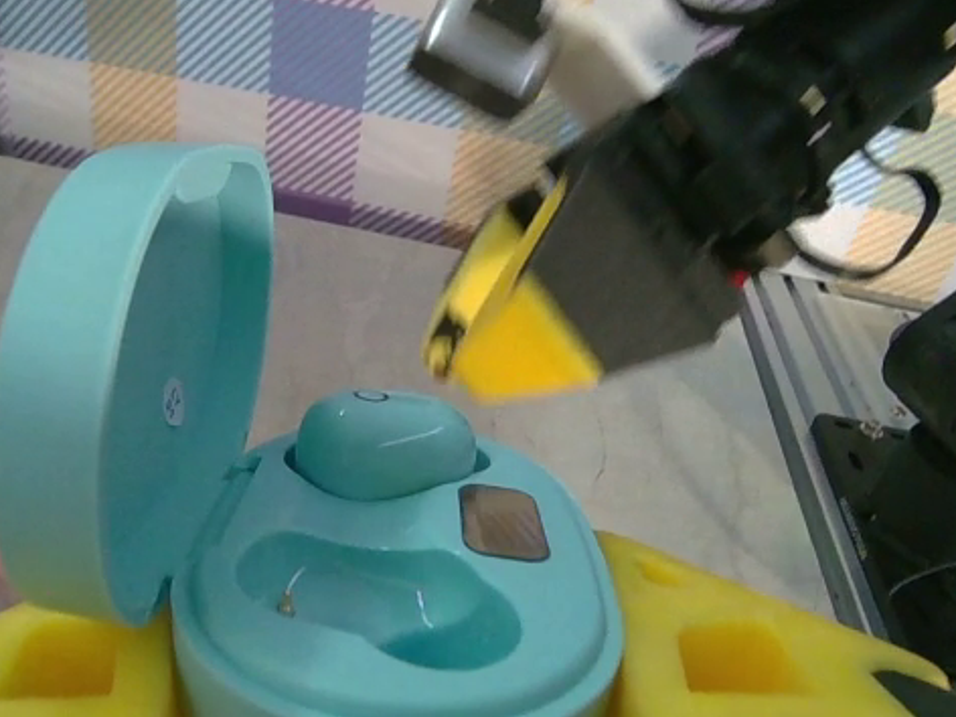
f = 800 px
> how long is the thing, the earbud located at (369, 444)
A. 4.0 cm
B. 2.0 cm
B
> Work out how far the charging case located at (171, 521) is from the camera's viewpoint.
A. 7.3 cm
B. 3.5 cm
A
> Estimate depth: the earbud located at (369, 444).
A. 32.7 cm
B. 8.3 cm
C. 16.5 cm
B
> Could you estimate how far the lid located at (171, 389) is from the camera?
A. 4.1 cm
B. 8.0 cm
B
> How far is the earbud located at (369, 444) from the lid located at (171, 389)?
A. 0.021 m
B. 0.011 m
A
